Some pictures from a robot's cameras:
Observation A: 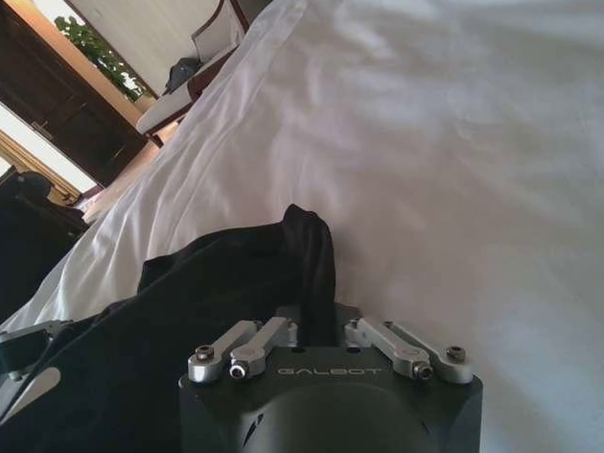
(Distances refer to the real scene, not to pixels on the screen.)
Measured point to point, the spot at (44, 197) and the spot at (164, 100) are 1.36 m apart.
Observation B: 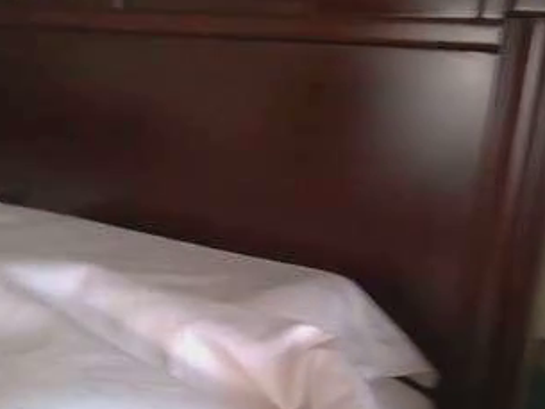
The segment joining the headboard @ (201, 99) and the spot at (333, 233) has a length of 0.28 m.
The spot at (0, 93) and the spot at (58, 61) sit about 0.15 m from each other.
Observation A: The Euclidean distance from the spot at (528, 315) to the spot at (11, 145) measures 5.33 m.
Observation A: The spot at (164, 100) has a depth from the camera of 3.54 m.
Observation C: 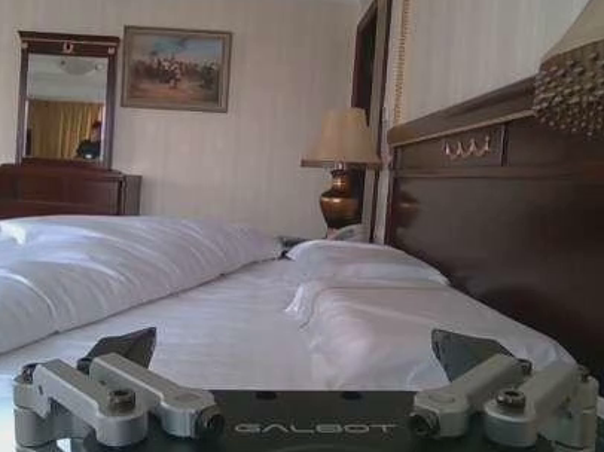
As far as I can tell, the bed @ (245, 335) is 1.31 m from the camera.
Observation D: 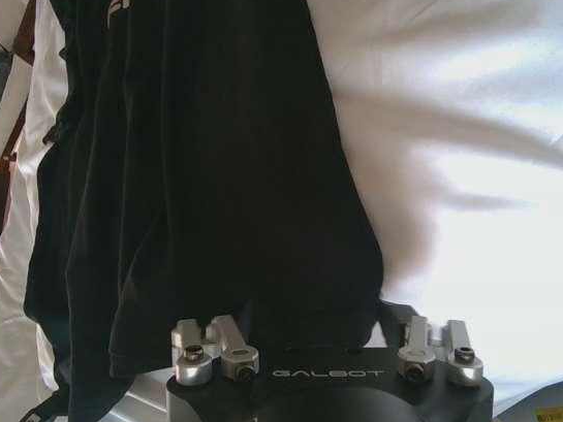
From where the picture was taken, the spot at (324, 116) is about 0.23 m away.
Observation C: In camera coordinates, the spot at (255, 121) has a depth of 4.33 m.
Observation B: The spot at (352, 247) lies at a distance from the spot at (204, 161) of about 0.27 m.
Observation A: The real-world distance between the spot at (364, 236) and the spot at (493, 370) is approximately 0.12 m.
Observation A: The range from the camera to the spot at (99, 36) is 3.85 m.
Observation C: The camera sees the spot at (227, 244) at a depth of 1.97 m.
